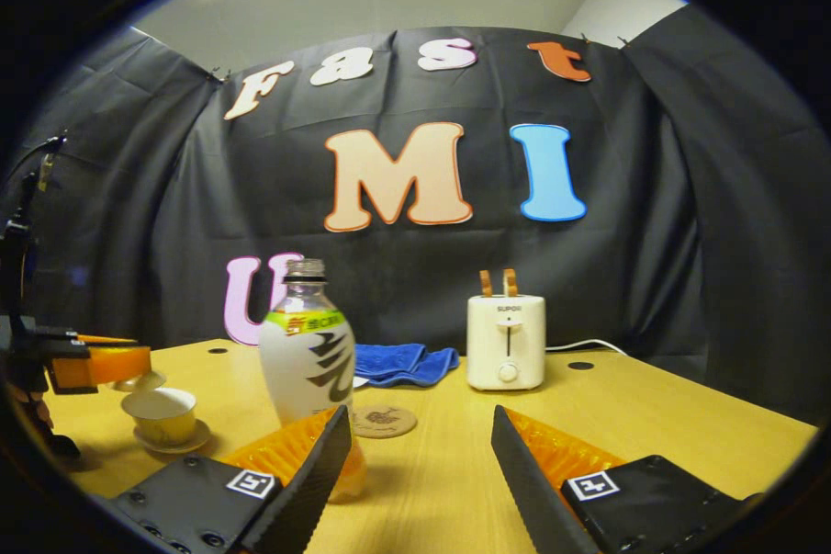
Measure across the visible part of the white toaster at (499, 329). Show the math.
Physical size ~ 12.0 cm
Edges: (466, 329), (545, 329)
Size in pixels = 545 - 466 = 79 px
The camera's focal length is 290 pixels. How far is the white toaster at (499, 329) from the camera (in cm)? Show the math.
Depth = focal length * physical size / size in pixels = 290 * 12.0 / 79 = 44.1 cm
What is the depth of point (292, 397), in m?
0.144
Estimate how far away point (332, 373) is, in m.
0.154
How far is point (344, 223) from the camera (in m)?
0.665
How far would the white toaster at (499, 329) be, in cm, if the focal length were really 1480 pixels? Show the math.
Depth = focal length * physical size / size in pixels = 1480 * 12.0 / 79 = 224.8 cm
